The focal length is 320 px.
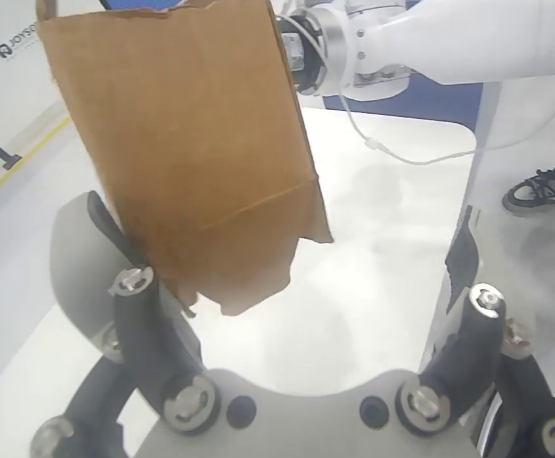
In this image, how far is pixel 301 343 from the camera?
1.382 feet

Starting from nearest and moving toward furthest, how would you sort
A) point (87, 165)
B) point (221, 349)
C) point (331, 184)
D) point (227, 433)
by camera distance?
point (227, 433)
point (221, 349)
point (331, 184)
point (87, 165)

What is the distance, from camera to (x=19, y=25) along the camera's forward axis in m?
2.356

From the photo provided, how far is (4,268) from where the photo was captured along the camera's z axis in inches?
76.54

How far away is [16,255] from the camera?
197.3 cm

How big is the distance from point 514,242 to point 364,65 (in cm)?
105.1

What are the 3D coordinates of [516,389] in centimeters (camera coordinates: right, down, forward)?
(5.7, 3.9, 7.2)

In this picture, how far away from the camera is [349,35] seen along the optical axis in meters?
0.249

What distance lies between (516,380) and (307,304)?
379 millimetres

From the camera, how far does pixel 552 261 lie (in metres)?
0.920

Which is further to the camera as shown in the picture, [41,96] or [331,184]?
[41,96]

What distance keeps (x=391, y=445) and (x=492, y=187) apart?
1349 millimetres

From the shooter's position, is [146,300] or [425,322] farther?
[425,322]

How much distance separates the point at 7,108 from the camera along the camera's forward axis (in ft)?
8.314

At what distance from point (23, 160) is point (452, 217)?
3231 millimetres

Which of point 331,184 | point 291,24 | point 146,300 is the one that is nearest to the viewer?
point 146,300

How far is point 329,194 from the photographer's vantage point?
0.530 metres

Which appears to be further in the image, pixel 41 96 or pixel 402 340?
pixel 41 96

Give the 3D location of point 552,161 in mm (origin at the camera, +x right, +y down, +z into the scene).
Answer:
(1073, -255, 1072)

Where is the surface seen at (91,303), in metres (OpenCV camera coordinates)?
(-0.048, 0.019, 0.087)

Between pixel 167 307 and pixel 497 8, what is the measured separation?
0.312m

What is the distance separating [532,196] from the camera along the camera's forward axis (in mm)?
980

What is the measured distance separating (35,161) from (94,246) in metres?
3.132
